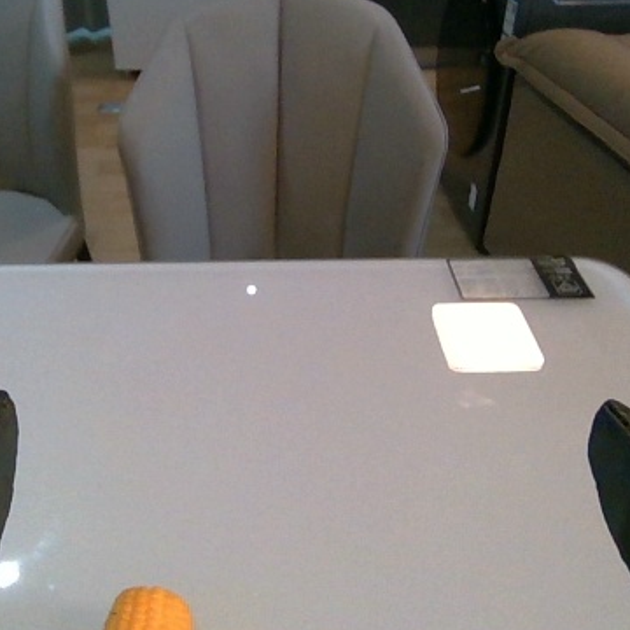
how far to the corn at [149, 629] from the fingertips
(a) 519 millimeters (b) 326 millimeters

b

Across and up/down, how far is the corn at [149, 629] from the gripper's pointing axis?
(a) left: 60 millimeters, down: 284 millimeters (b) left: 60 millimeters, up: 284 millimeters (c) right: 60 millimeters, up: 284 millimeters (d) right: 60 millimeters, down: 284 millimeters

a

